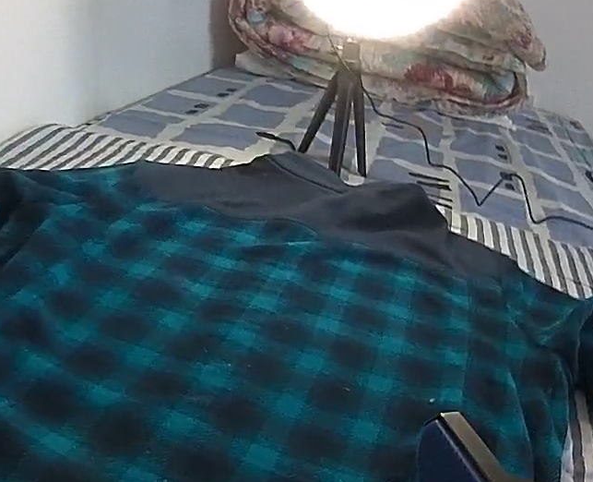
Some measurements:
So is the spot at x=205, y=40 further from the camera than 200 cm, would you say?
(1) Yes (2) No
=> 2
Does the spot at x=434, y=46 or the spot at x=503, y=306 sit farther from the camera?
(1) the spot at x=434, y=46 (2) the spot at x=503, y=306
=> 1
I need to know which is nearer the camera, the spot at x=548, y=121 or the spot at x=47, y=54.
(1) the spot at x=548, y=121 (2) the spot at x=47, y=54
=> 2
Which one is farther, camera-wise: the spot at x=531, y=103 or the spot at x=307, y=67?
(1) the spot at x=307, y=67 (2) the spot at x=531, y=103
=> 2
